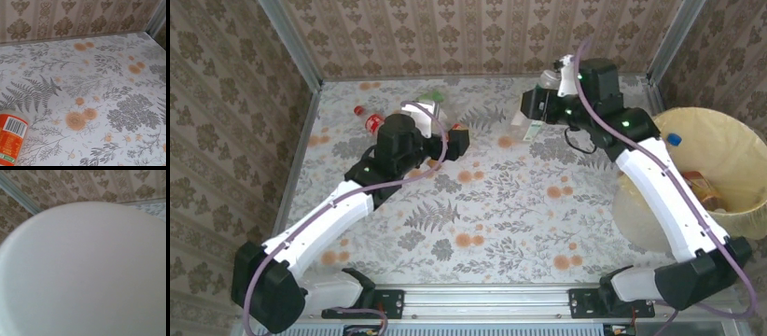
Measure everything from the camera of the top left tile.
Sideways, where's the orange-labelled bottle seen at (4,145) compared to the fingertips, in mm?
102 left
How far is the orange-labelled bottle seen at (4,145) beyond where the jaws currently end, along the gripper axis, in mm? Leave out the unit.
144
